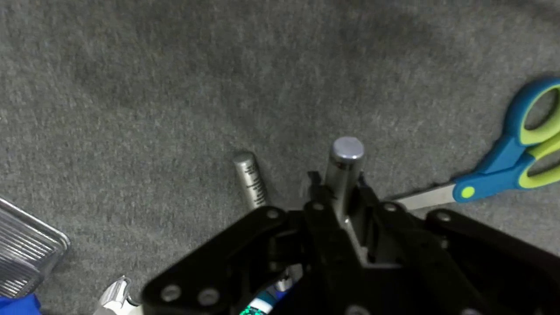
[INFO] the silver marker @ (x=344, y=168) distance to camera: 14 centimeters
[INFO] sensor-to-spot at pixel (x=244, y=213) distance: 24 centimeters
[INFO] the spot at pixel (x=58, y=296) camera distance: 26 centimeters
[INFO] more distant: the spot at pixel (x=271, y=224) or the spot at pixel (x=177, y=31): The spot at pixel (x=177, y=31)
[INFO] Euclidean distance the spot at pixel (x=58, y=296) to the silver marker @ (x=344, y=168): 26 centimeters
[INFO] the spot at pixel (x=177, y=31) to the spot at pixel (x=271, y=224) straight line: 13 centimeters
[INFO] distance camera to the spot at pixel (x=306, y=146): 22 centimeters
[INFO] the spot at pixel (x=244, y=213) / the spot at pixel (x=306, y=146) distance: 7 centimeters
